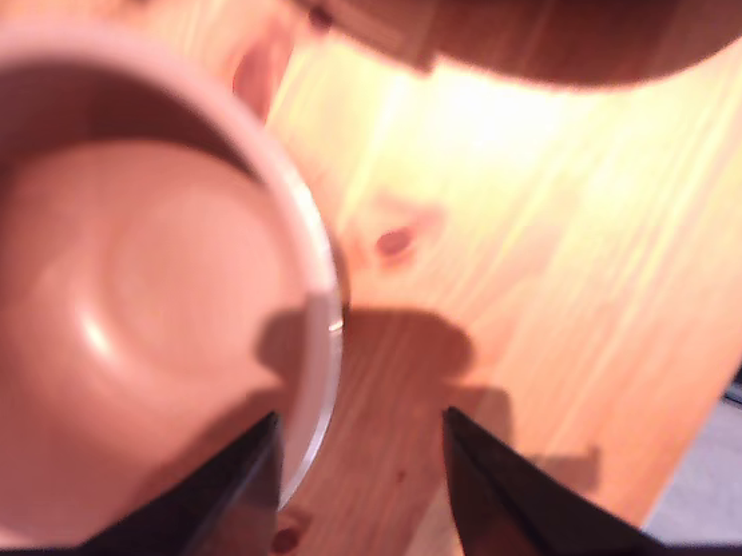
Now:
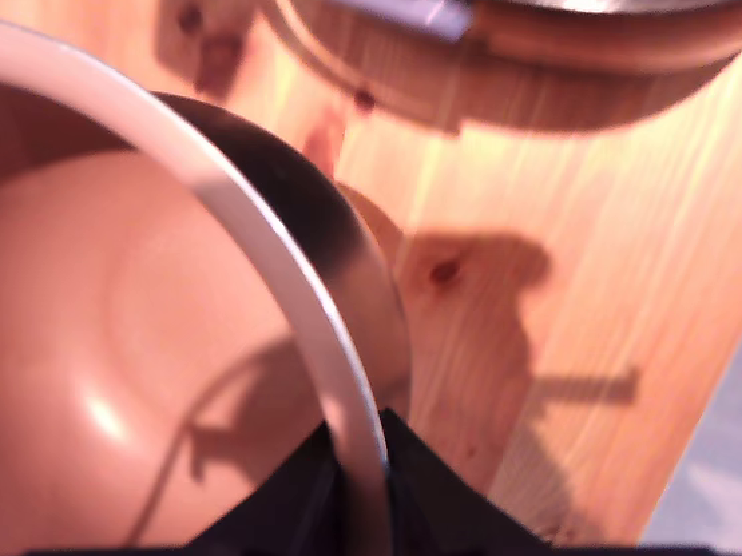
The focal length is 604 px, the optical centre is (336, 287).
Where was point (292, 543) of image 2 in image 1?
on the gripper
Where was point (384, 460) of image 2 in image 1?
on the gripper
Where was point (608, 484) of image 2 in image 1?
hidden
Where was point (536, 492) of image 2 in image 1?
hidden
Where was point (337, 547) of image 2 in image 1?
on the gripper
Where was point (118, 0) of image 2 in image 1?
out of view
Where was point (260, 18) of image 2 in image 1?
out of view
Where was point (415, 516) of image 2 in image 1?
on the gripper
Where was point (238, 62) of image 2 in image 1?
out of view
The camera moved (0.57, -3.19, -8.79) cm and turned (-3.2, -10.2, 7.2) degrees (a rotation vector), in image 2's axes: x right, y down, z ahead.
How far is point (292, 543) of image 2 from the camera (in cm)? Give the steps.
Match in image 1: it moves with the camera, so can't triangulate
Estimated depth: about 8.0 cm
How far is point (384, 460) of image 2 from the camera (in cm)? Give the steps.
Match in image 1: it moves with the camera, so can't triangulate
Estimated depth: about 10.5 cm
